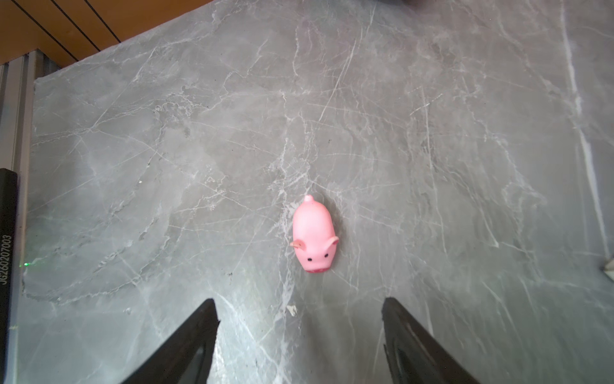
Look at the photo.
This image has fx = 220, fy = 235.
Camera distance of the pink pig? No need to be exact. 6 inches
